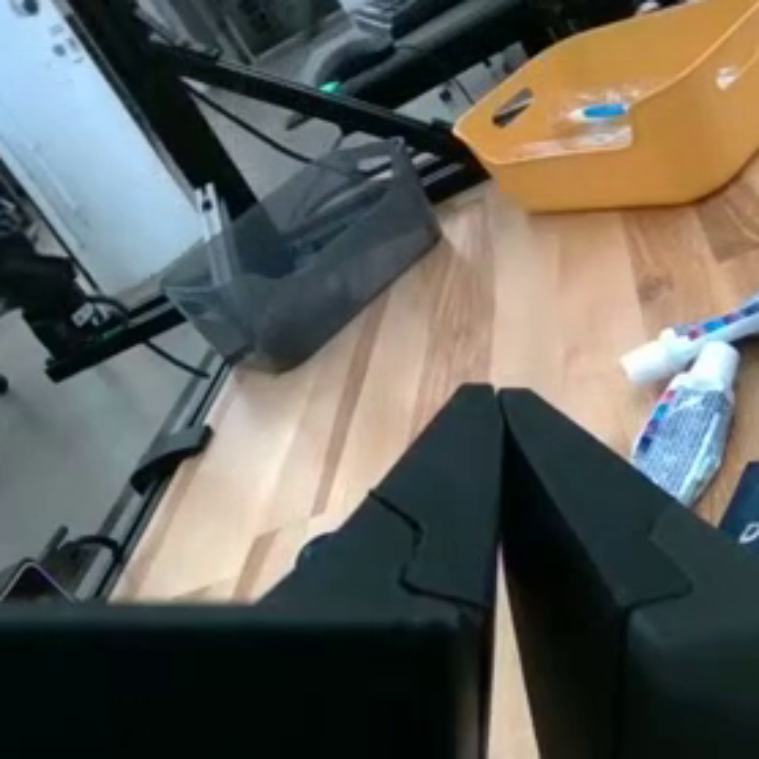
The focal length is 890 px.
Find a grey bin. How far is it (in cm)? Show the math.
Position in the image: (268, 285)
Opposite edges: (205, 335), (420, 180)
Size in the image = √((420 − 205)² + (335 − 180)²) = 265 px
Physical size ≈ 20.2 cm
Depth = focal length × physical size / size in the image = 890 × 20.2 / 265 = 67.8 cm
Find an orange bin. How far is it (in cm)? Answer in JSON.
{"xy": [591, 148], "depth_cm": 54.3}
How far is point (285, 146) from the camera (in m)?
0.817
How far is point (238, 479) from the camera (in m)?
0.541
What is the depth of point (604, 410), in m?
0.406
